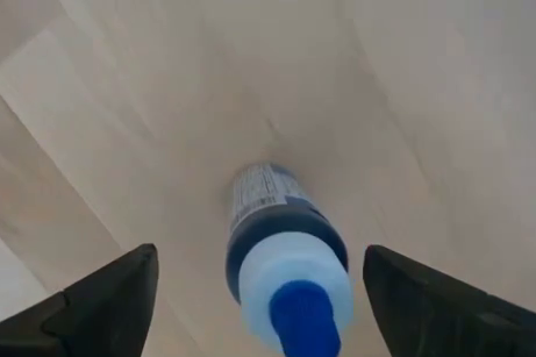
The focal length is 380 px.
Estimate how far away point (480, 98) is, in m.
0.16
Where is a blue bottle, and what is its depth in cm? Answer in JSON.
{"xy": [286, 257], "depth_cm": 8.8}
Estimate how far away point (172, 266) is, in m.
0.18
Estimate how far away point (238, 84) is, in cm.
16.0
